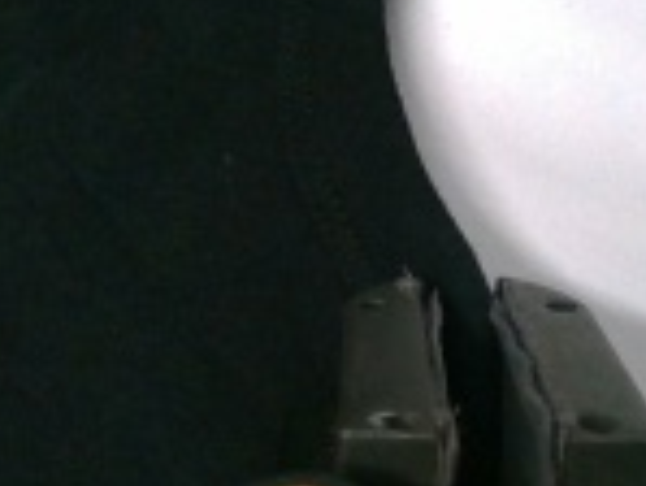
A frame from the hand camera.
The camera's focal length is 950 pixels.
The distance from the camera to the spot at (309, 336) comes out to 10.3 centimeters.
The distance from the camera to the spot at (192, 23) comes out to 14.0 centimeters.
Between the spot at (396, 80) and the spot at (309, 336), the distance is 4.8 centimeters.
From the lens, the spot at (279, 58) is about 13.3 centimeters away.
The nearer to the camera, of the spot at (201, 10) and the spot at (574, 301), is the spot at (574, 301).
